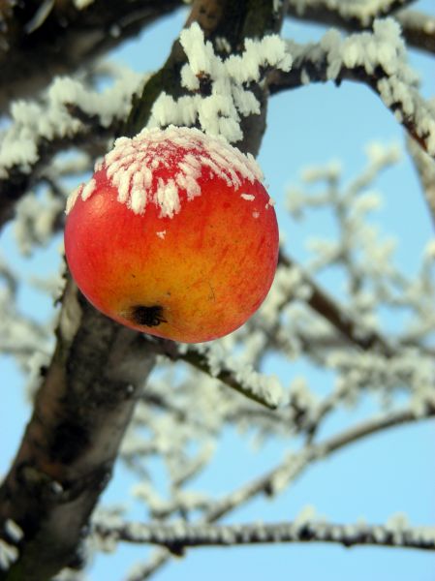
How far from the frosted twig at pixel (229, 373) is the frost-covered apple at pixel (173, 235)? Answer: 0.108 m
How far from pixel (209, 167) is pixel (29, 156)? Answer: 0.138 m
How far from pixel (386, 63) is pixel (259, 74)? Answer: 0.049 m
Guess how far the frosted twig at pixel (229, 373) is from the lens. Answer: 0.369 m
